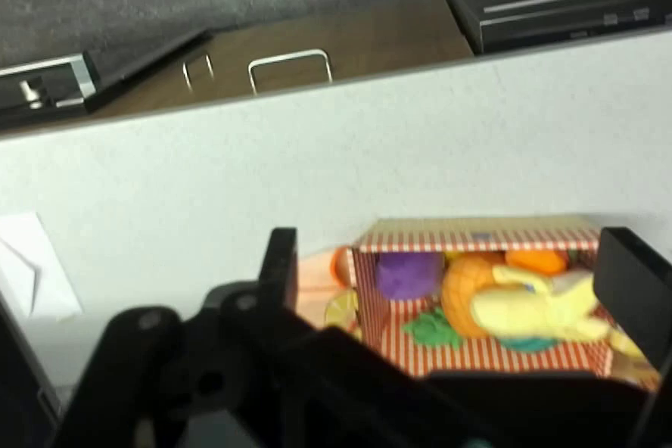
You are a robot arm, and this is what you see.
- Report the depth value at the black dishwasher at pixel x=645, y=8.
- 57.3 centimetres.
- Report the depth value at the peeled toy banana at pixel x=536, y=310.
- 52.5 centimetres.
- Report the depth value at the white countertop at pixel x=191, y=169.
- 68.0 centimetres.
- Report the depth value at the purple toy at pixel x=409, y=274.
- 60.6 centimetres.
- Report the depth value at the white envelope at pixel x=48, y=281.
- 78.5 centimetres.
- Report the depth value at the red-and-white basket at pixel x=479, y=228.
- 62.3 centimetres.
